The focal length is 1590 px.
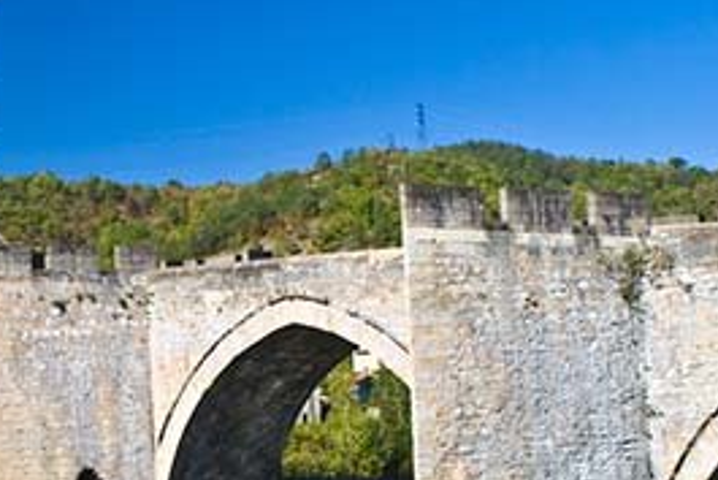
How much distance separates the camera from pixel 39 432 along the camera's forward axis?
79.9ft

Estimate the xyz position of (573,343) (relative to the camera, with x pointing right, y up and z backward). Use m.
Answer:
(2.63, -1.28, -19.95)

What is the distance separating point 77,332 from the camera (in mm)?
24683

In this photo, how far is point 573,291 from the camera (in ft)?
65.8

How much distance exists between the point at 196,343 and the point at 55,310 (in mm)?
2423

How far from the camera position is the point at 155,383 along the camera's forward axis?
24520 millimetres

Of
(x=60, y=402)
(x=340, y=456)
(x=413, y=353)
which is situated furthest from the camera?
(x=340, y=456)

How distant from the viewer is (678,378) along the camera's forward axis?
19992 millimetres

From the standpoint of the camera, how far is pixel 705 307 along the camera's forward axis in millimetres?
19819

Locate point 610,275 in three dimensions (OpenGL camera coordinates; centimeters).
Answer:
(312, -45, -2029)

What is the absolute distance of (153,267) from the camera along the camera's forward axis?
2510 centimetres

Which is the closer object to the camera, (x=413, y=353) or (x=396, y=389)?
(x=413, y=353)

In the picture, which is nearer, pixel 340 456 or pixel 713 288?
pixel 713 288

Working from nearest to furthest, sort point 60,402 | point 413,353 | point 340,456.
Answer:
point 413,353, point 60,402, point 340,456

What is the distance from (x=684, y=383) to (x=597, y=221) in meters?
2.27

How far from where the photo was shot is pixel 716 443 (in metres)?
19.6

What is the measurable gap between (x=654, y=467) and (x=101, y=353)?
900cm

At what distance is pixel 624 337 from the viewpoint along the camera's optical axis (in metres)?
20.2

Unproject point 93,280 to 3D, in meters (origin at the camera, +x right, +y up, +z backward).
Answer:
(-4.18, -0.63, -24.82)

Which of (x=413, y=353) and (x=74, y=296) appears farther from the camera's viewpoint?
(x=74, y=296)

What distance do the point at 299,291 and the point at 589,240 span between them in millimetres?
4452

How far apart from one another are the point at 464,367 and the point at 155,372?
665cm

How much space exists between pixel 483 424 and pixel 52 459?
7.99 m
